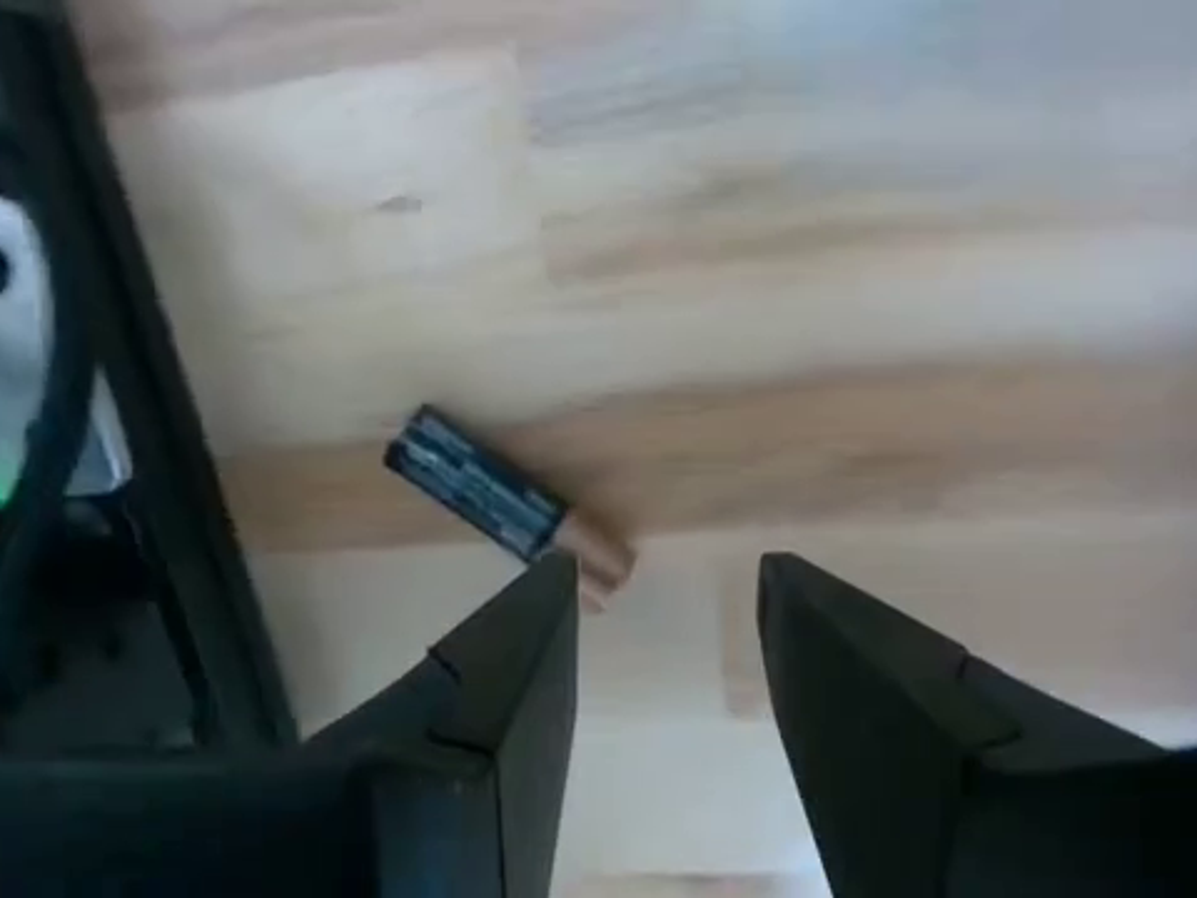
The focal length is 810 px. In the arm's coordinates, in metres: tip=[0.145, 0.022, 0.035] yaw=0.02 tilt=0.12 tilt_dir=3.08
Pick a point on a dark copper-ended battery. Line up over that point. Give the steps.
Dark copper-ended battery: pixel (495, 495)
Going straight down, the gripper lands at: (672, 478)
Error right in the picture ≈ -0.032 m
Error up in the picture ≈ -0.002 m
Picture right, in the arm's axes = (cos(yaw), sin(yaw)) = (cos(0.02), sin(0.02)) = (1.000, 0.020)
Picture up, in the arm's axes = (-sin(yaw), cos(yaw)) = (-0.020, 1.000)
Move = error right × picture right + error up × picture up = -0.032 × (1.000, 0.020) + (-0.002) × (-0.020, 1.000) = (-0.032, -0.003) m
Goal = tip + move = (0.145, 0.022) + (-0.032, -0.003) = (0.113, 0.019) m
Length of the move = √((-0.032)² + (-0.003)²) = 0.032 m
Lined up before the move (within 0.02 m)? 0.032 ≥ 0.02, so no
